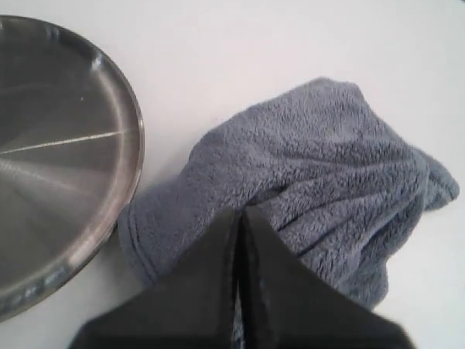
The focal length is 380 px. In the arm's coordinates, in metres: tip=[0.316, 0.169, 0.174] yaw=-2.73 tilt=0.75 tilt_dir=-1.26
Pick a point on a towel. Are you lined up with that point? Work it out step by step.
Towel: at (342, 188)
Where the gripper would land, going straight down: (207, 283)
Offset right in the picture ≈ 0.064 m
Offset up in the picture ≈ 0.043 m
Picture right, in the arm's axes = (cos(yaw), sin(yaw)) = (cos(-2.73), sin(-2.73)) = (-0.916, -0.400)
Picture up, in the arm's axes = (-sin(yaw), cos(yaw)) = (0.400, -0.916)
Move = offset right * picture right + offset up * picture up = 0.064 * (-0.916, -0.400) + 0.043 * (0.400, -0.916) = (-0.041, -0.065) m
Target = tip + move = (0.316, 0.169) + (-0.041, -0.065) = (0.275, 0.104) m
Length of the move = sqrt((-0.041)^2 + (-0.065)^2) = 0.077 m
Lined up (within 0.02 m)? 0.077 >= 0.02, so no
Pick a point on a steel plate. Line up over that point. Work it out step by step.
Steel plate: at (66, 121)
Where the gripper would land, going straight down: (207, 283)
Offset right in the picture ≈ -0.125 m
Offset up in the picture ≈ 0.130 m
Picture right, in the arm's axes = (cos(yaw), sin(yaw)) = (cos(-2.73), sin(-2.73)) = (-0.916, -0.400)
Picture up, in the arm's axes = (-sin(yaw), cos(yaw)) = (0.400, -0.916)
Move = offset right * picture right + offset up * picture up = -0.125 * (-0.916, -0.400) + 0.130 * (0.400, -0.916) = (0.167, -0.069) m
Target = tip + move = (0.316, 0.169) + (0.167, -0.069) = (0.483, 0.100) m
Length of the move = sqrt(0.167^2 + (-0.069)^2) = 0.181 m
Already lined up (within 0.02 m)? 0.181 >= 0.02, so no
